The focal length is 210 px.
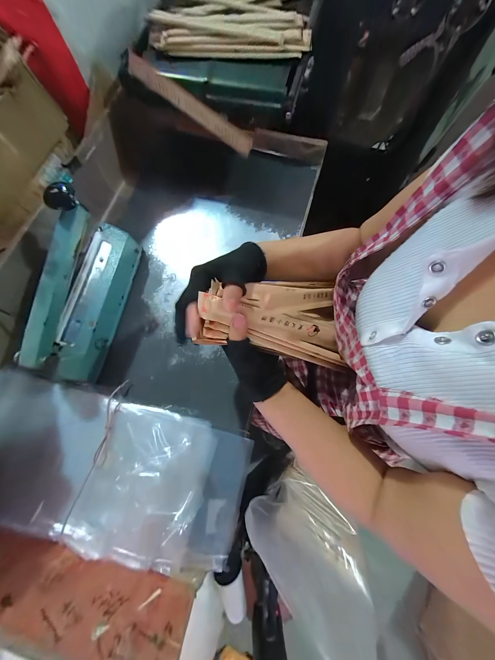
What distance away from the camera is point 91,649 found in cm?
24.2

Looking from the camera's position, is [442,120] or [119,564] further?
[442,120]

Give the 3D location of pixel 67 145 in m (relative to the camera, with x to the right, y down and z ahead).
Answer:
(-0.381, -0.389, 0.454)

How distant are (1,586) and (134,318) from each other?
399 mm

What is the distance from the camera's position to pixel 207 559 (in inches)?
13.66

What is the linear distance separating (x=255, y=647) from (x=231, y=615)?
64mm

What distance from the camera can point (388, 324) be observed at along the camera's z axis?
8.76 inches

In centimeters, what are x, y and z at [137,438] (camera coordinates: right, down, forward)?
(-18.9, 18.6, 36.8)

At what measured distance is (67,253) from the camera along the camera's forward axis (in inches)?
13.33

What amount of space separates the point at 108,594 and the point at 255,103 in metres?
0.833

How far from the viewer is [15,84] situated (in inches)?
12.85

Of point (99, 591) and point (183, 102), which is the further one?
point (183, 102)

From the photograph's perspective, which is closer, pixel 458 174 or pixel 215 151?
pixel 458 174

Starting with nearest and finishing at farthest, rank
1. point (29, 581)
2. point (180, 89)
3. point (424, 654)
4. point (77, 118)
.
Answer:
point (29, 581)
point (180, 89)
point (77, 118)
point (424, 654)

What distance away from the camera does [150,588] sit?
31.6 centimetres

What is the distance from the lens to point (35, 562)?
30.6cm

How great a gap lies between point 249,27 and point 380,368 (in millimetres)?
647

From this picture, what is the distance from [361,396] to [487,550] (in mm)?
127

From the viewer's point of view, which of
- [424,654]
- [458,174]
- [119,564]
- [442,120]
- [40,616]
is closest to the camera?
[458,174]

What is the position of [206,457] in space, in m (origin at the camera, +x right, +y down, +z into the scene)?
(-0.072, 0.226, 0.381)

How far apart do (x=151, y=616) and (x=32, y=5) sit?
899mm

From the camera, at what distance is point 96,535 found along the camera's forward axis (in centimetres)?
33.2

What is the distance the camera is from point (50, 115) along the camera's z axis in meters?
0.389
